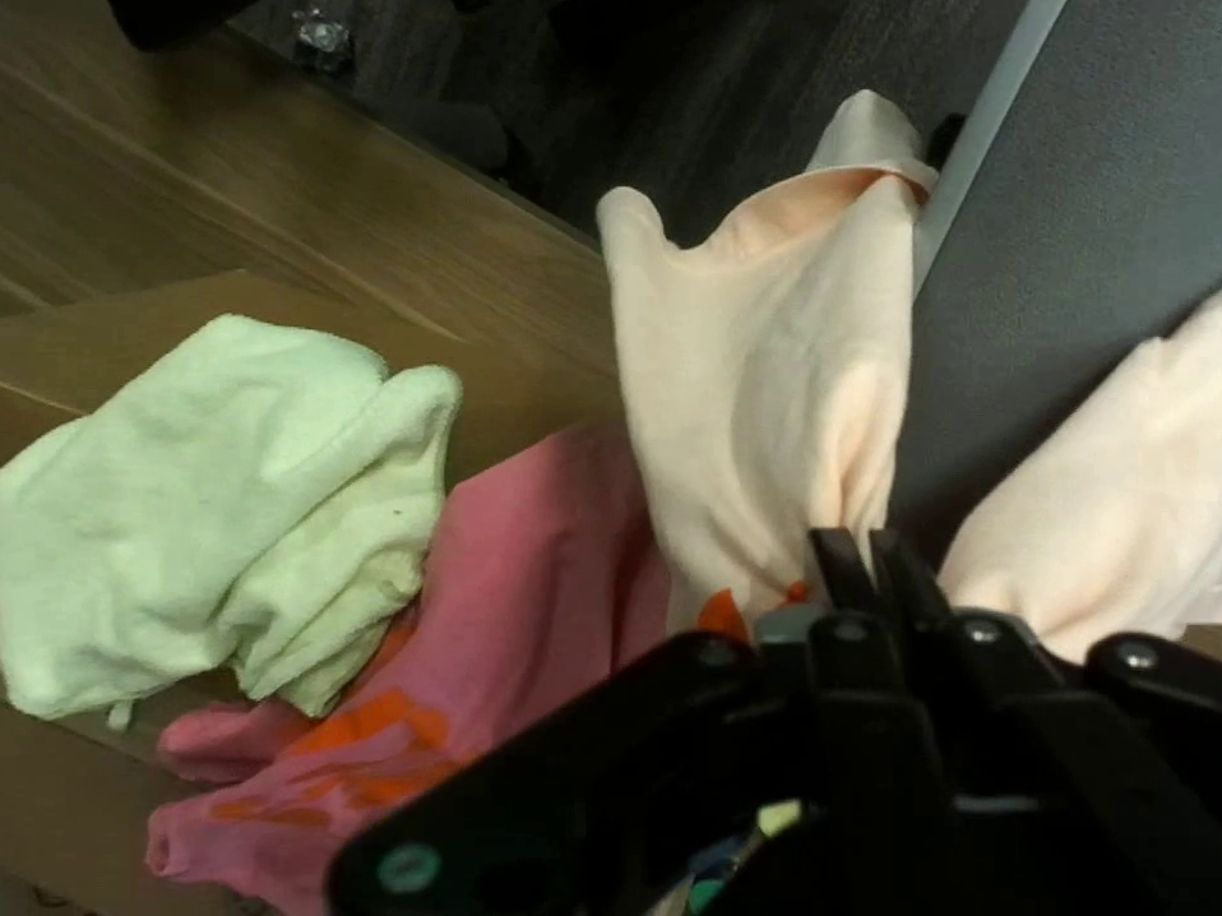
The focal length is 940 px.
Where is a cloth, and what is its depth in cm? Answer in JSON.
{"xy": [209, 518], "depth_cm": 41.4}
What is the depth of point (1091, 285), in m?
0.245
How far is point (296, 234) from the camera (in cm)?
68.7
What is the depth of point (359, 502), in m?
0.410
